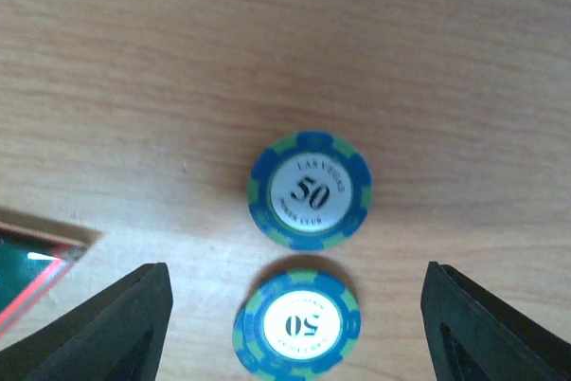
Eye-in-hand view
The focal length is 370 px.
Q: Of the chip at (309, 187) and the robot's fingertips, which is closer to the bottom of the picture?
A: the robot's fingertips
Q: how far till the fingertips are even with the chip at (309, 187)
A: approx. 30 millimetres
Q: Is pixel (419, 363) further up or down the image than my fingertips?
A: down
